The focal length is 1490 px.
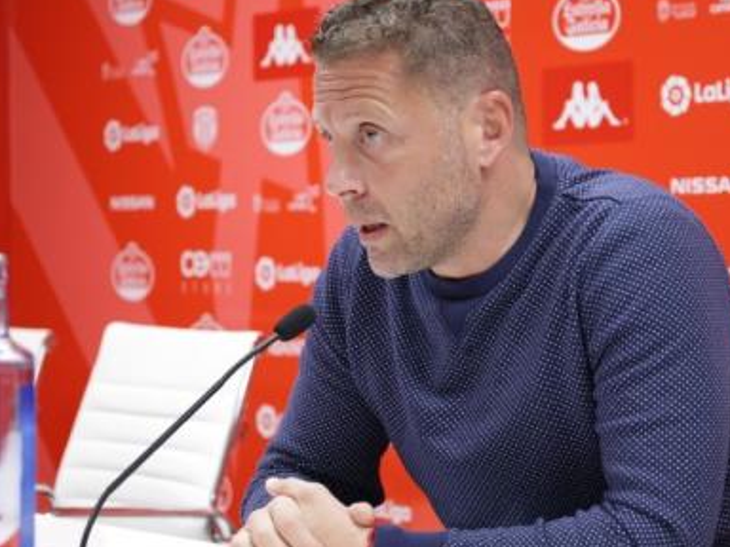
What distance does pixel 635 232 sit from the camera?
1721mm

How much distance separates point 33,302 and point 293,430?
394 cm

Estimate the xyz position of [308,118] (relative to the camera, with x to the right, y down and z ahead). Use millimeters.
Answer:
(-178, -493, 4764)

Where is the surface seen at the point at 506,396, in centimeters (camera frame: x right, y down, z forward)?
(17, 15, 177)

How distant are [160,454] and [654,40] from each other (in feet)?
5.52

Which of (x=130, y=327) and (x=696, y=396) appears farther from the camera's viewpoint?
(x=130, y=327)

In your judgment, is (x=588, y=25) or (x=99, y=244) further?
(x=99, y=244)

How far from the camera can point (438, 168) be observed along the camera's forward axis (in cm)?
178

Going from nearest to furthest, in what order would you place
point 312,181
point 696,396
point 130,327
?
point 696,396, point 130,327, point 312,181

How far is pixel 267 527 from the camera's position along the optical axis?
1531 millimetres

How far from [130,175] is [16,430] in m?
4.13

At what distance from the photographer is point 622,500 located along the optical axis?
5.16 ft

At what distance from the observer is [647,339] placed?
5.34ft

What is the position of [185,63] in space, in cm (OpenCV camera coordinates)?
(-62, -72, 519)

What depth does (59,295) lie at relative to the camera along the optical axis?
5653 mm

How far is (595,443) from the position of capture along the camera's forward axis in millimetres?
1746

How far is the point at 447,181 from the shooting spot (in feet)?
5.87

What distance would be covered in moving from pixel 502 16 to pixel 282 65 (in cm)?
88

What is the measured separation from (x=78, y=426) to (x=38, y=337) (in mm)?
330

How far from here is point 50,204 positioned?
5701mm

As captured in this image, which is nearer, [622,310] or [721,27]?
[622,310]

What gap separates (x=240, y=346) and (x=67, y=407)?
2.50m

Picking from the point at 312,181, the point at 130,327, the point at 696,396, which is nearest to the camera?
the point at 696,396
